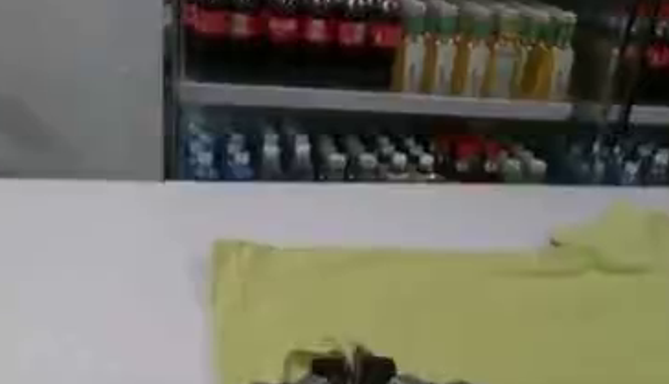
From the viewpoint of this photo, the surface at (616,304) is 16 inches away.
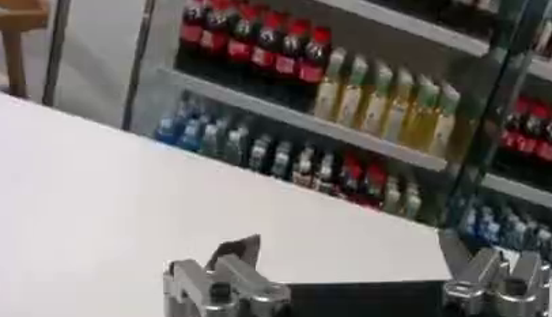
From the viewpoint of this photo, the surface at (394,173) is 59 inches away.
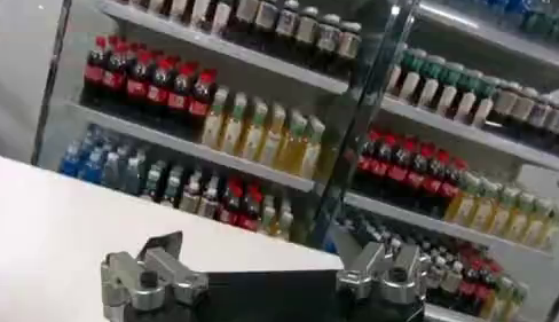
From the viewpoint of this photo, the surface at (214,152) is 51 inches away.
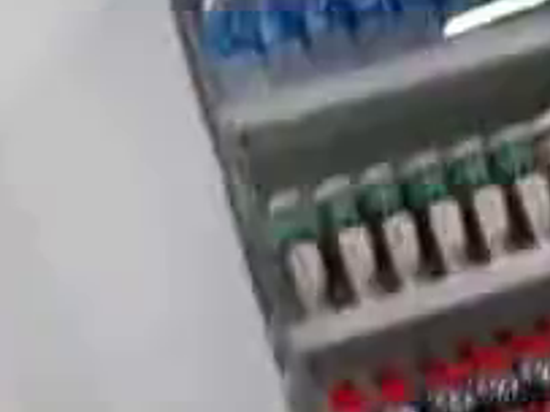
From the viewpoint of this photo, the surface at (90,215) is 75 inches away.
